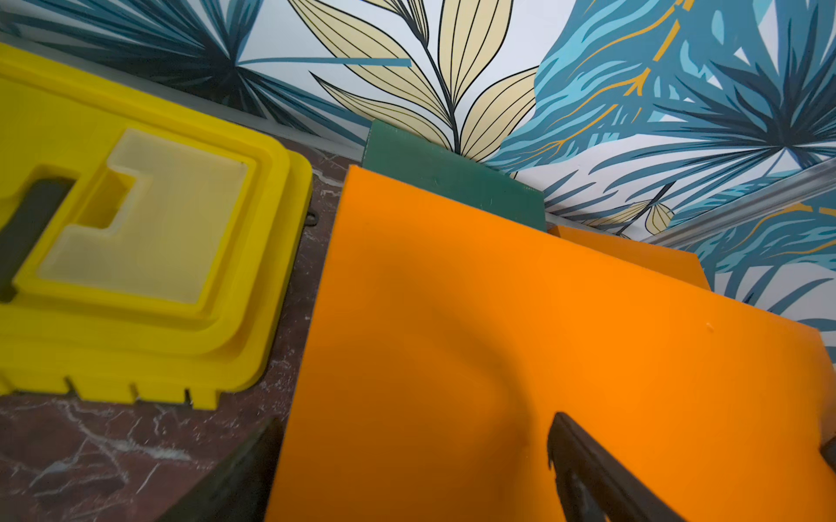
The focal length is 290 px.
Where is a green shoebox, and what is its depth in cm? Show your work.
Position in the image: (452, 181)
Opposite edges: (366, 142), (544, 205)
Size in pixels = sqrt((544 - 366)^2 + (205 - 142)^2) = 189 px
Real size: about 24.6 cm
Depth = focal length * real size / size in pixels = 290 * 24.6 / 189 = 37.7 cm
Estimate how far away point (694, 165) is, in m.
0.50
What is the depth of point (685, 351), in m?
0.15
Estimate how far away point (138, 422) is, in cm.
26.6
